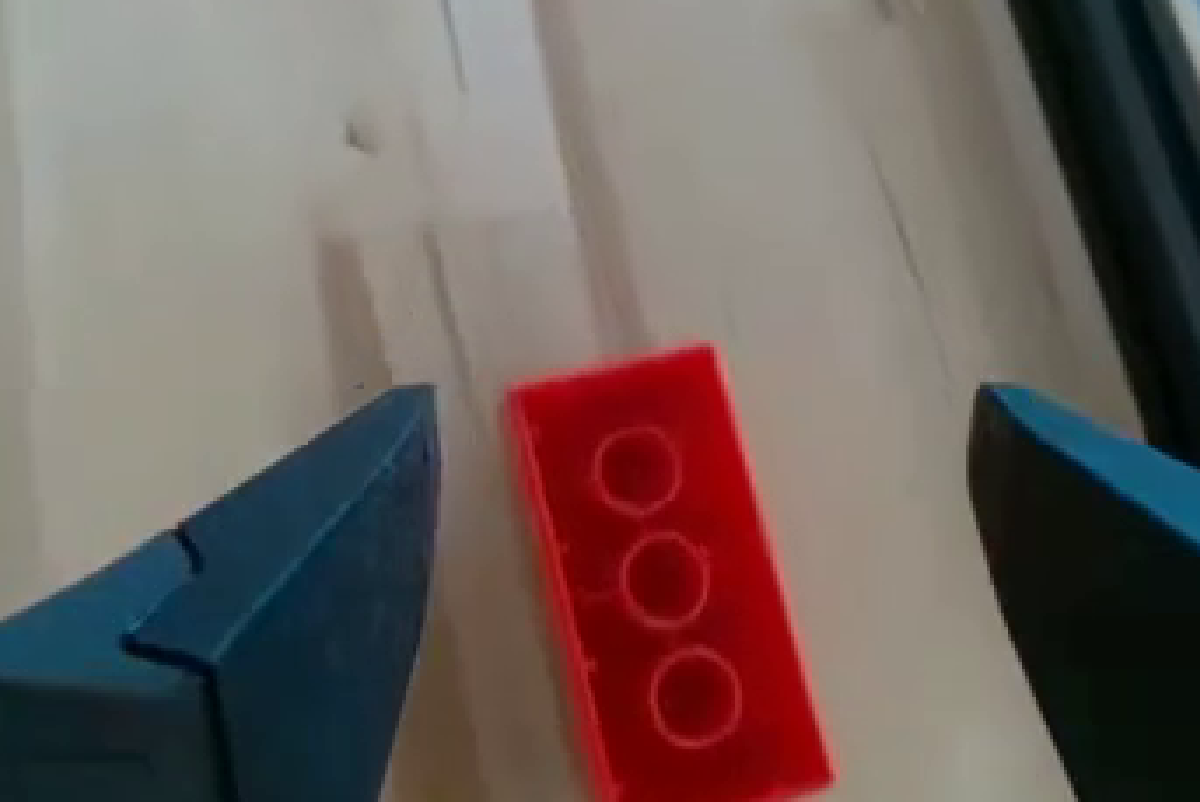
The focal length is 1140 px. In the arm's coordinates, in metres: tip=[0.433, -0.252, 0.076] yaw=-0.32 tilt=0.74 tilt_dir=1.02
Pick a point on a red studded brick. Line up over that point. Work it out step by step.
Red studded brick: pixel (666, 597)
Going straight down, the gripper lands at: (604, 508)
Offset right in the picture ≈ 0.009 m
Offset up in the picture ≈ -0.012 m
Picture right, in the arm's axes = (cos(yaw), sin(yaw)) = (cos(-0.32), sin(-0.32)) = (0.949, -0.315)
Picture up, in the arm's axes = (-sin(yaw), cos(yaw)) = (0.315, 0.949)
Move = offset right × picture right + offset up × picture up = 0.009 × (0.949, -0.315) + (-0.012) × (0.315, 0.949) = (0.005, -0.014) m
New position = tip + move = (0.433, -0.252) + (0.005, -0.014) = (0.438, -0.266) m
Distance to move = √(0.005² + (-0.014)²) = 0.015 m
Lined up before moving (within 0.02 m)? 0.015 < 0.02, so yes
